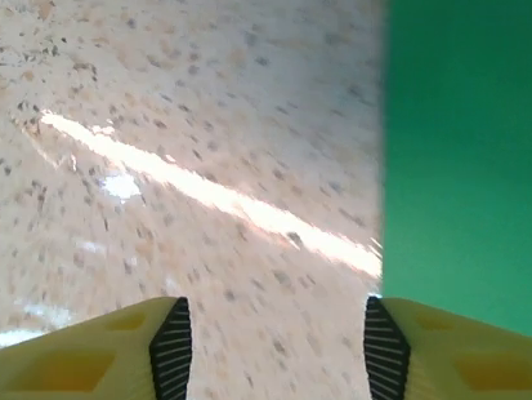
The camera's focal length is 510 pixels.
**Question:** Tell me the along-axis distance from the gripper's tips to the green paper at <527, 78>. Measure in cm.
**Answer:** About 5.5 cm, forward only.

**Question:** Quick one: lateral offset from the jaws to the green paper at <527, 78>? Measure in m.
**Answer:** 0.065 m to the right, approximately.

